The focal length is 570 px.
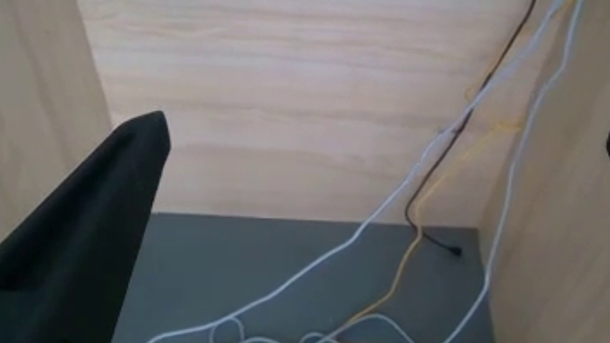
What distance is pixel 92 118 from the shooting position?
39.08 inches

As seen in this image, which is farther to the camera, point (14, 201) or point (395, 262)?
point (395, 262)

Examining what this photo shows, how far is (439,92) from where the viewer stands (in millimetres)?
996

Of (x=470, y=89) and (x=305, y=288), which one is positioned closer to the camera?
(x=470, y=89)

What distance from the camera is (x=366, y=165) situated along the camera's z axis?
3.730ft

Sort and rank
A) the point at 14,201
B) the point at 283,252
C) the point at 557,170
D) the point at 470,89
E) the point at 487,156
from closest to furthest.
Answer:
the point at 14,201 → the point at 557,170 → the point at 470,89 → the point at 487,156 → the point at 283,252

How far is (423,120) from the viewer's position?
3.422 ft

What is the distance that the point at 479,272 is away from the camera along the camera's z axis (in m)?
1.19

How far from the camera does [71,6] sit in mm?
886

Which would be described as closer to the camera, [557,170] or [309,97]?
[557,170]

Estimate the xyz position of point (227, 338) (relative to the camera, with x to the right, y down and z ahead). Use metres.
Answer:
(-0.140, 0.316, 1.121)

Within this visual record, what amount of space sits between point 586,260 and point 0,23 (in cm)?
80.8

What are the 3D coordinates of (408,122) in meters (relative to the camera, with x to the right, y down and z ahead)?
(0.192, -0.088, 1.049)

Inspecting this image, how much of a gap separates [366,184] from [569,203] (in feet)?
1.42

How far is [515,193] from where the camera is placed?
1.04 meters

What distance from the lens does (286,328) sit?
3.708ft

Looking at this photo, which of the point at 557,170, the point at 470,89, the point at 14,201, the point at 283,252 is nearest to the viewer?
the point at 14,201

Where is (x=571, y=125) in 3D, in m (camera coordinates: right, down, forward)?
(0.399, -0.067, 0.837)

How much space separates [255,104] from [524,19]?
0.47m

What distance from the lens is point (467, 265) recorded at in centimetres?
119.8

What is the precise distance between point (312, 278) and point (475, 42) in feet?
1.86

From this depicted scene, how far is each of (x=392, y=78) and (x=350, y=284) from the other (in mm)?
439

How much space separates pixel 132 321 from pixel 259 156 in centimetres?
39.4
